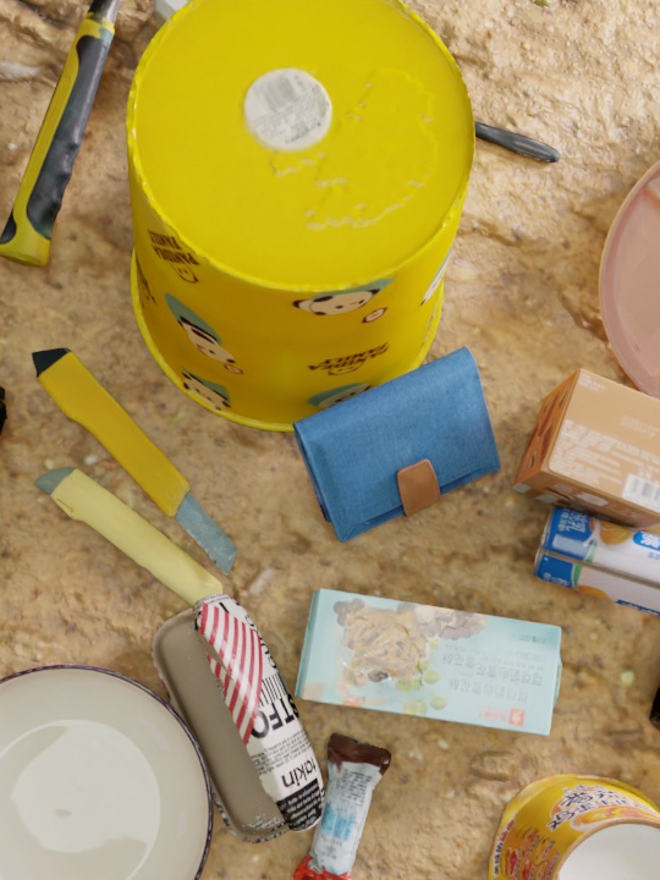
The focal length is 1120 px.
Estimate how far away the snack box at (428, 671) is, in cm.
76.6
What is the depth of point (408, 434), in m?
0.753
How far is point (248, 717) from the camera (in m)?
0.703
